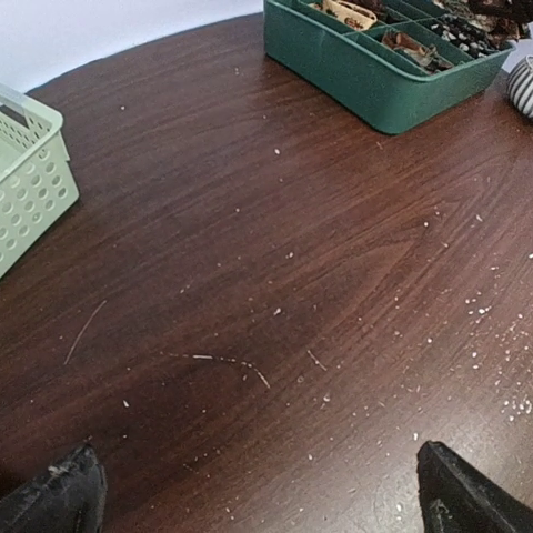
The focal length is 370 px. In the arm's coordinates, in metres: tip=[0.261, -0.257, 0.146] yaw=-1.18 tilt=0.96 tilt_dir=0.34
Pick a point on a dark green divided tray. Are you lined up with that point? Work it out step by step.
Dark green divided tray: at (372, 80)
Spot straight below the gripper: (246, 469)
Error right in the picture ≈ 0.114 m
Error up in the picture ≈ 0.319 m
Picture right, in the arm's axes = (cos(yaw), sin(yaw)) = (cos(-1.18), sin(-1.18)) = (0.381, -0.925)
Picture up, in the arm's axes = (-sin(yaw), cos(yaw)) = (0.925, 0.381)
Move = error right × picture right + error up × picture up = 0.114 × (0.381, -0.925) + 0.319 × (0.925, 0.381) = (0.339, 0.016) m
Goal = tip + move = (0.261, -0.257) + (0.339, 0.016) = (0.600, -0.241) m
Distance to move = √(0.339² + 0.016²) = 0.339 m
Lined up (within 0.02 m)? 0.339 ≥ 0.02, so no
